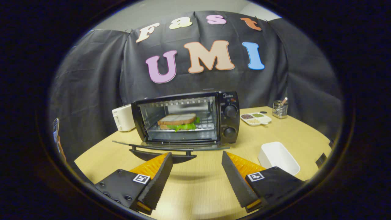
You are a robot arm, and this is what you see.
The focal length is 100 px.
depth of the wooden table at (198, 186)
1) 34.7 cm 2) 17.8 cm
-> 2) 17.8 cm
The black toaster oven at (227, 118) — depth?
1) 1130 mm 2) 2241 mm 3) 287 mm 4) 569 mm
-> 3) 287 mm
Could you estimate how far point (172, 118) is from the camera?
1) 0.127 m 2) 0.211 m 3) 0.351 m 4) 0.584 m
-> 3) 0.351 m
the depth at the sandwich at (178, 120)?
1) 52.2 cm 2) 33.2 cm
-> 2) 33.2 cm
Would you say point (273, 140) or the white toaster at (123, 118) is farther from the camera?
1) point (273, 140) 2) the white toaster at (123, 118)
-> 2) the white toaster at (123, 118)
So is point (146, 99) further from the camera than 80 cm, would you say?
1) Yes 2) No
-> 2) No
